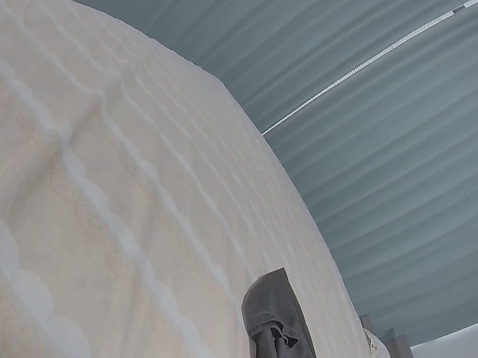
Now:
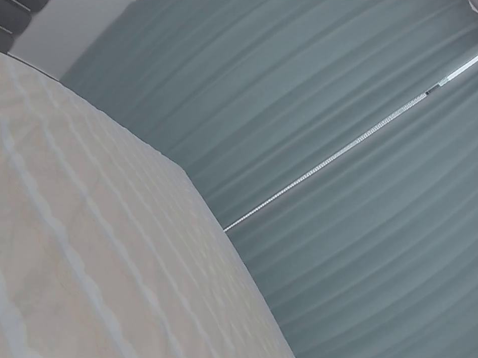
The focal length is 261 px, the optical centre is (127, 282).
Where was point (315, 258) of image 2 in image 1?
[344, 162]
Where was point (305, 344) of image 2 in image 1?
[335, 242]
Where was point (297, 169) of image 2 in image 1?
[326, 77]
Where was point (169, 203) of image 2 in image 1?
[222, 115]
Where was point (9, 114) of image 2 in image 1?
[128, 60]
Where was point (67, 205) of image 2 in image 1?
[183, 122]
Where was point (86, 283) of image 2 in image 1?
[209, 166]
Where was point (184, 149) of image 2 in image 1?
[215, 59]
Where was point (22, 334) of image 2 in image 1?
[199, 185]
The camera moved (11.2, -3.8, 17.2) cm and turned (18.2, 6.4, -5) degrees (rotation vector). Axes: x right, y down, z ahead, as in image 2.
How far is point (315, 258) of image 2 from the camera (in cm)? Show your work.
Match in image 1: (344, 162)
Lens distortion: too large to triangulate
Estimated depth ≈ 111.1 cm
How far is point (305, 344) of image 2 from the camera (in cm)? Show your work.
Match in image 1: (335, 242)
Lens distortion: too large to triangulate
Estimated depth ≈ 119.2 cm
